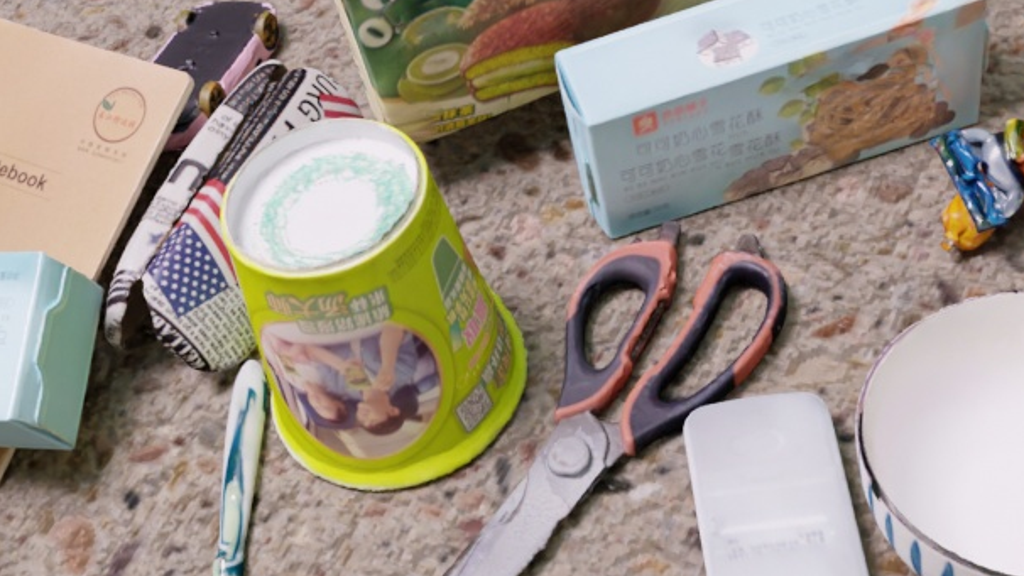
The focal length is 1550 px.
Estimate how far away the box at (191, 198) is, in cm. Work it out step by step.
Edges: (313, 68), (179, 359)
Actual size ≈ 14.6 cm
Size in pixels = √((313 - 179)² + (359 - 68)²) = 320 px
Distance = focal length · actual size / size in pixels = 1550 · 14.6 / 320 = 70.7 cm
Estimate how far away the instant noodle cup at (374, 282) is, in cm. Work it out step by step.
Edges: (322, 120), (419, 486)
Actual size ≈ 15.0 cm
Size in pixels = √((419 - 322)² + (486 - 120)²) = 379 px
Distance = focal length · actual size / size in pixels = 1550 · 15.0 / 379 = 61.3 cm
